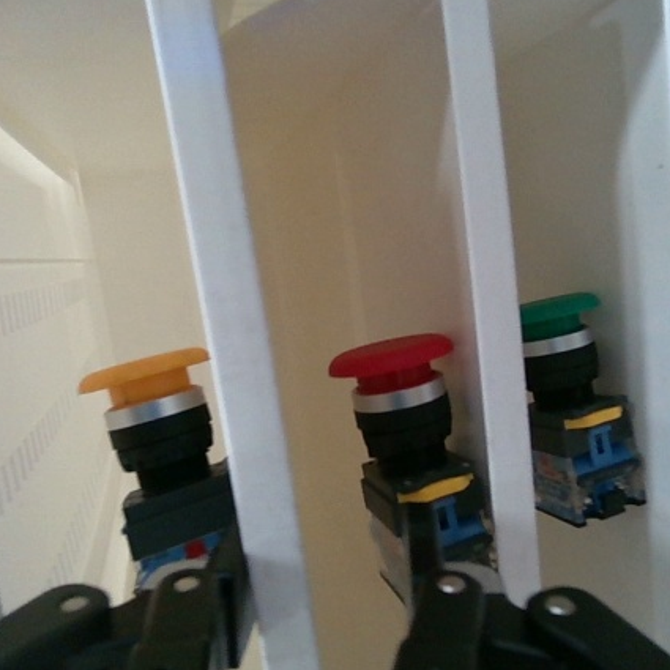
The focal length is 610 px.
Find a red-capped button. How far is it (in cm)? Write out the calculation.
Location: (388, 366)
Endpoints: (336, 376), (447, 354)
Span in pixels = sqrt((447 - 336)^2 + (376 - 354)^2) = 113 px
Actual span ≈ 3.3 cm
Distance = focal length * actual span / span in pixels = 610 * 3.3 / 113 = 17.8 cm
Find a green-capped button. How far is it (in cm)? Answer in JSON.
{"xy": [552, 316], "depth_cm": 21.6}
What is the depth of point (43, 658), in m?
0.099
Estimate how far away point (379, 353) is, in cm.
17.9
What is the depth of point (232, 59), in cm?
19.4
